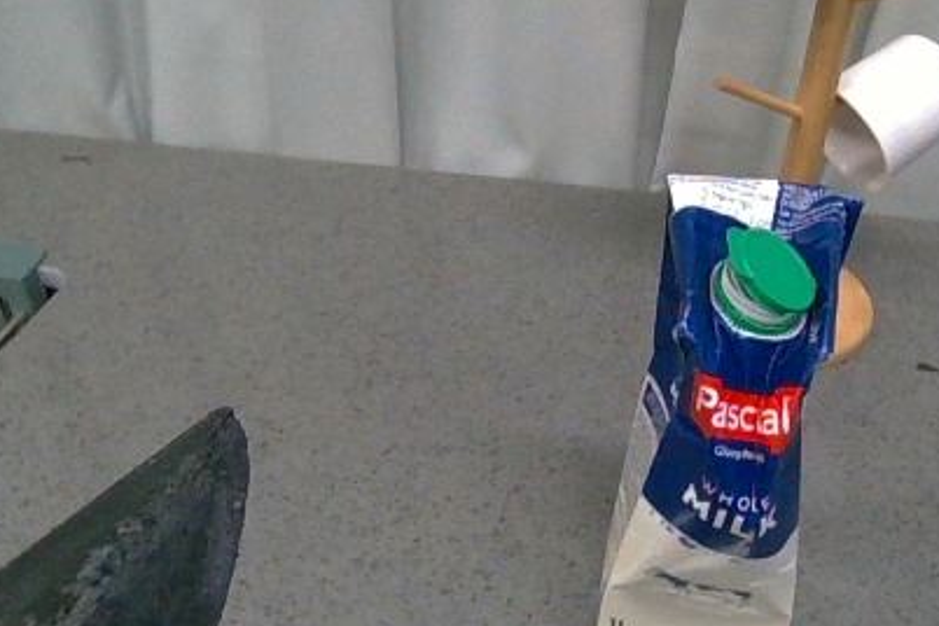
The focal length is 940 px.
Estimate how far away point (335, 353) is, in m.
0.543
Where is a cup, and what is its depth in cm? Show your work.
Location: (905, 94)
Endpoints: (855, 66), (923, 149)
Size in the image = sqrt((923 - 855)**2 + (149 - 66)**2) = 107 px
True size ~ 6.0 cm
Distance = focal length * true size / size in the image = 940 * 6.0 / 107 = 52.7 cm
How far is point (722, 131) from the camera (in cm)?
68.0
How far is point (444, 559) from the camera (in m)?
0.427
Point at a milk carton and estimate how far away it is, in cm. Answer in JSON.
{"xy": [701, 540], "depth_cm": 30.5}
